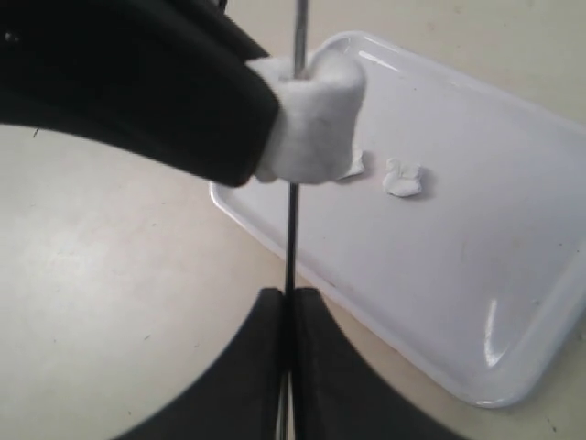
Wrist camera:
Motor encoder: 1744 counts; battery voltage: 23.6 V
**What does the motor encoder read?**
The motor encoder reads 1744 counts.

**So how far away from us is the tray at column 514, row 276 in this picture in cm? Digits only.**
28.3

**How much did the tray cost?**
I can't tell the tray's price from a photo.

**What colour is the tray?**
The tray is white.

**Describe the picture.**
A dark gripper is next to a soft white lump and a thin rod, above a pale surface with a white tray holding small white pieces.

